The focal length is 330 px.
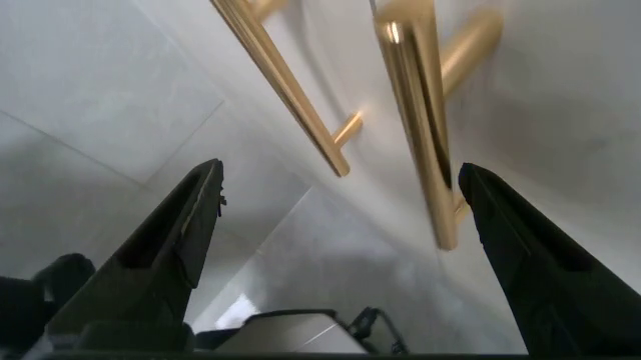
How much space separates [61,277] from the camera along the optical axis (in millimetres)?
522

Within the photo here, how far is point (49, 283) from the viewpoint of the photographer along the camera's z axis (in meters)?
0.504

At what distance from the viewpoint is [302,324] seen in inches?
23.36

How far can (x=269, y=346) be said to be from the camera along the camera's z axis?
60.9 centimetres

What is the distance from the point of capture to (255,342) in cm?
62.9

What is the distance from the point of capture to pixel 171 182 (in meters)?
0.737

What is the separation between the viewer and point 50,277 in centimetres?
51.3
